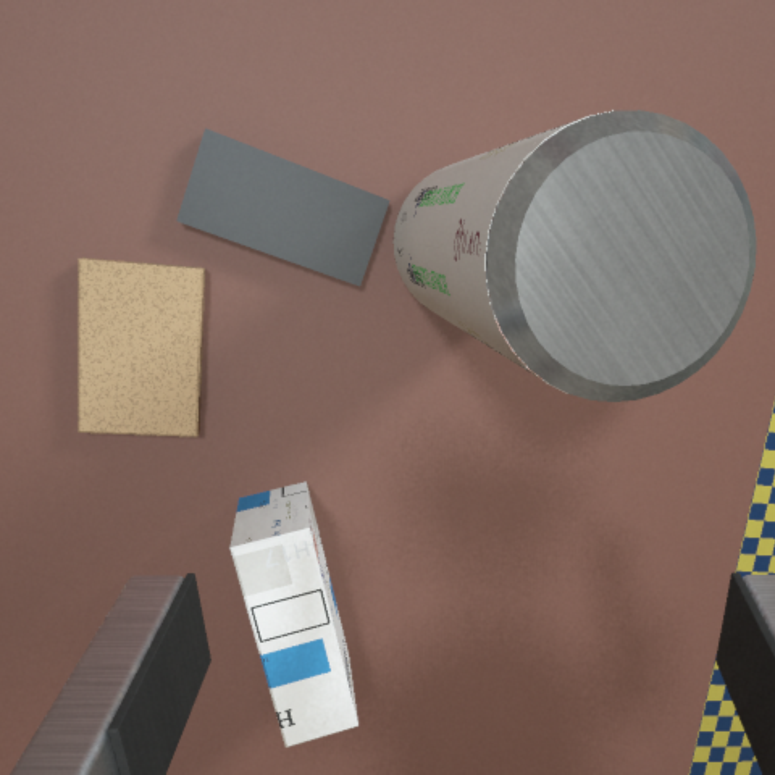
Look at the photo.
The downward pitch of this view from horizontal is 76°.
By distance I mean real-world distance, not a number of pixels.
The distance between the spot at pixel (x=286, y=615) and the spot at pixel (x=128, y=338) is 4 inches.
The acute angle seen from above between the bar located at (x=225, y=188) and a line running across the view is 20°.
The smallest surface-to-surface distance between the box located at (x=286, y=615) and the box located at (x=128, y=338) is 1 inch.
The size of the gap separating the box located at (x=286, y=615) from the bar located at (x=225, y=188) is 3 inches.
